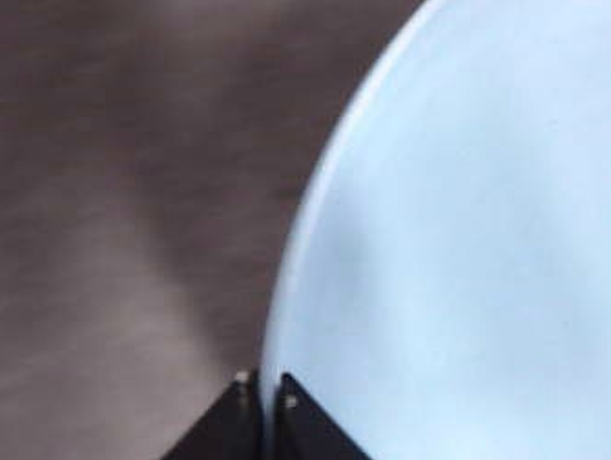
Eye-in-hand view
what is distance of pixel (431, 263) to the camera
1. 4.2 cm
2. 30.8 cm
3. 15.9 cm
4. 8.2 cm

3. 15.9 cm

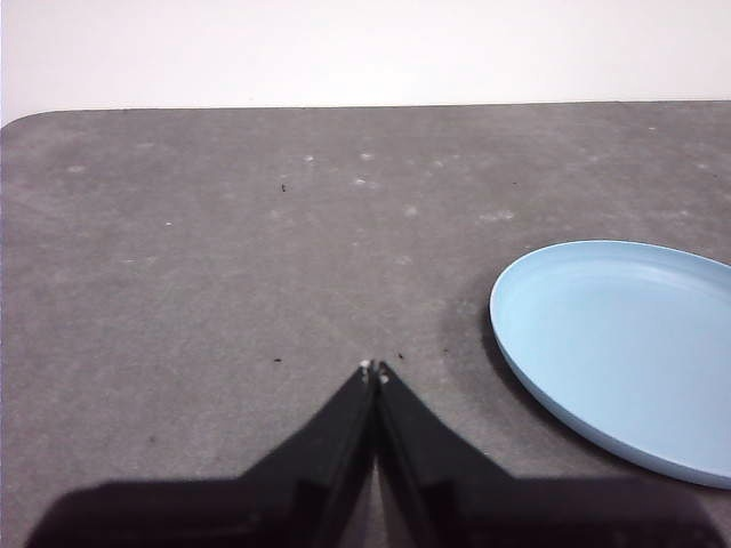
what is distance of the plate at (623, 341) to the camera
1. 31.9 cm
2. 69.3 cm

1. 31.9 cm

